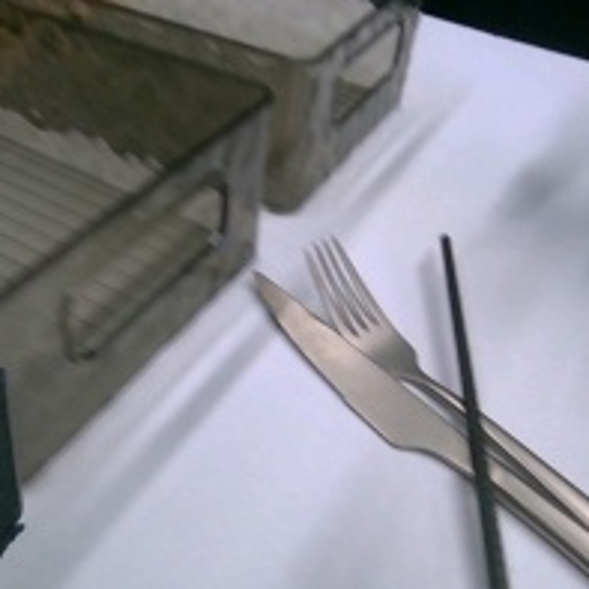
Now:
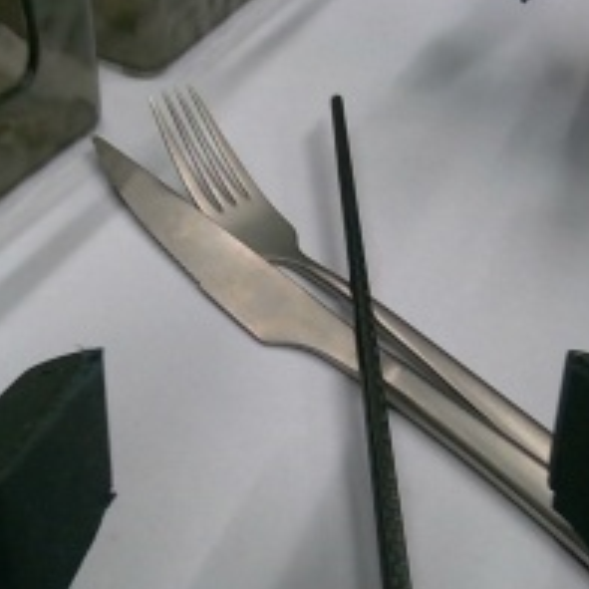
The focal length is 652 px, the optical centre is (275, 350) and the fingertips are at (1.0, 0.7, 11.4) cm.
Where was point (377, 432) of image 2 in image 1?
[488, 524]
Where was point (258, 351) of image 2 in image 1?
[392, 453]
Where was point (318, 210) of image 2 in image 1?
[432, 333]
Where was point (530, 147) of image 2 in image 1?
out of view
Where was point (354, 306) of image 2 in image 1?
[466, 419]
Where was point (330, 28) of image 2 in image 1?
[433, 162]
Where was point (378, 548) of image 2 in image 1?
out of view
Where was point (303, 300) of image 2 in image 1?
[425, 412]
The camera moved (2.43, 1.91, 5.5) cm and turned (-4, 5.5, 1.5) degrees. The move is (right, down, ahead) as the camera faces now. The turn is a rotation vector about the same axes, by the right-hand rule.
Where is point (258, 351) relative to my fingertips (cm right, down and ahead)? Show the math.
In image 1: (392, 453)
Lens distortion: small
With the camera's turn undone = (392, 453) rotated by (4, -5.5, -1.5) degrees = (330, 404)
Disparity in x = 330 − 258 = 72 px
Pixels from centre = 330 − 275 = 55 px
Depth = (focal length × move right − pixels from centre × move ahead) / disparity = (652 × 2.43 − 55 × 5.5) / 72 = (1584.36 − 302.5) / 72 = 1281.86 / 72 = 17.8 cm
Right of the camera = (x − centre x) × depth / focal length = (258 − 275) × 17.8 / 652 = -0.5 cm
Down from the camera = (y − centre y) × depth / focal length = (351 − 350) × 17.8 / 652 = 0.0 cm
From the fingertips = (right, down, depth) − fingertips = (-0.5, 0.0, 17.8) − (1.0, 0.7, 11.4) = (-1.5, -0.7, 6.4) cm
Is that point where the fingertips would close? no
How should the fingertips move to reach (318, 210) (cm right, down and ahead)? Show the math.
In image 1: (432, 333)
Lens distortion: small
With the camera's turn undone = (432, 333) rotated by (4, -5.5, -1.5) degrees = (367, 285)
Disparity in y = 285 − 210 = 75 px
Pixels from centre = 285 − 350 = -65 px
Depth = (focal length × move down − pixels from centre × move ahead) / disparity = (652 × 1.91 − (-65) × 5.5) / 75 = (1245.32 − (-357.5)) / 75 = 1602.82 / 75 = 21.4 cm
Right of the camera = (x − centre x) × depth / focal length = (318 − 275) × 21.4 / 652 = 1.4 cm
Down from the camera = (y − centre y) × depth / focal length = (210 − 350) × 21.4 / 652 = -4.6 cm
From the fingertips = (right, down, depth) − fingertips = (1.4, -4.6, 21.4) − (1.0, 0.7, 11.4) = (0.4, -5.3, 10.0) cm
Is that point where the fingertips would close? no
